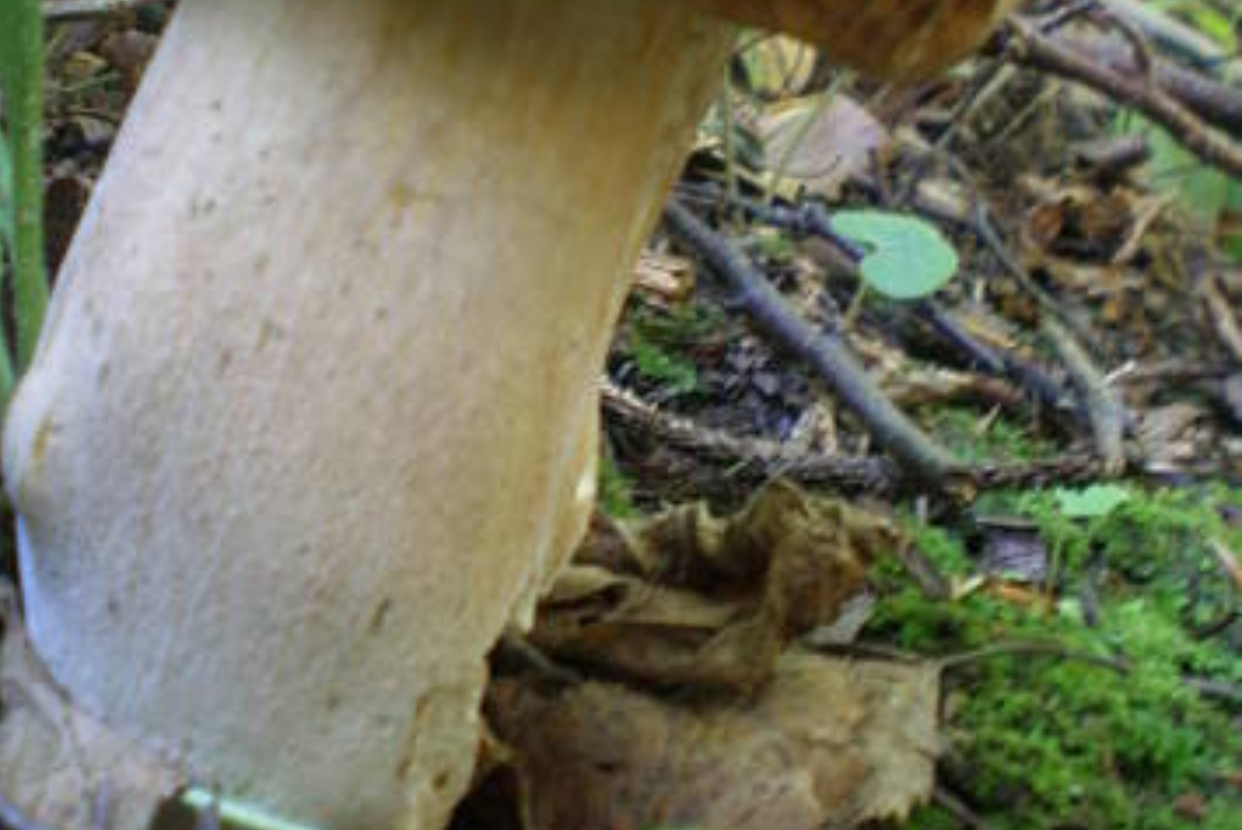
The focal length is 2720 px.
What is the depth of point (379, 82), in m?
0.277
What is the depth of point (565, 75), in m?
0.279
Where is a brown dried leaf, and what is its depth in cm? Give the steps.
Location: (718, 761)
Edge pixels: (512, 779), (935, 744)
Span in the image = √((935 - 512)² + (779 - 744)²) = 424 px
Physical span ≈ 4.8 cm
Depth = focal length · physical span / span in the image = 2720 · 4.8 / 424 = 30.8 cm
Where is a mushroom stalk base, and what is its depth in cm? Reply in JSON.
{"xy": [341, 348], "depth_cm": 27.8}
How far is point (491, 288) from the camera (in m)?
0.281
